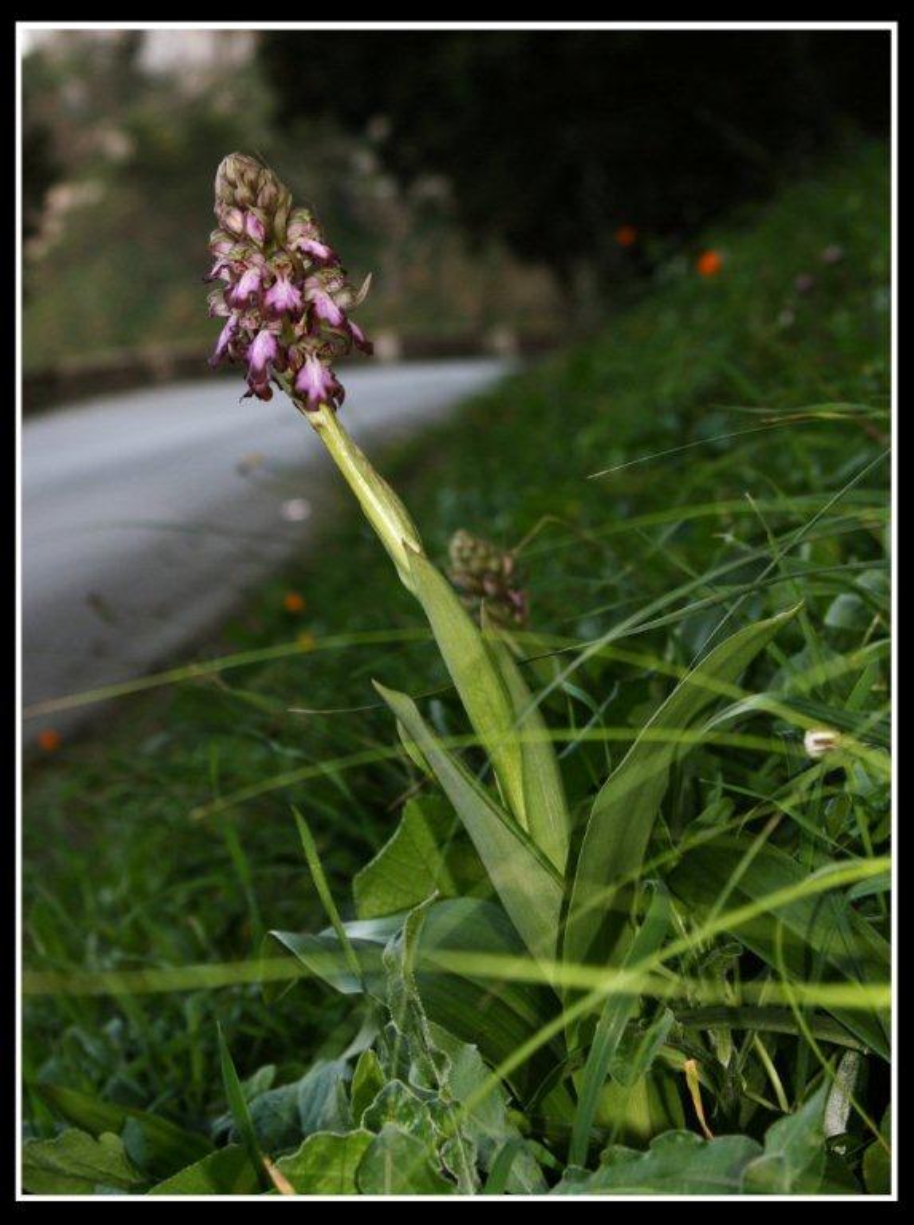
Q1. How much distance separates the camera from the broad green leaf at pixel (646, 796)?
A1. 84.3 cm, roughly.

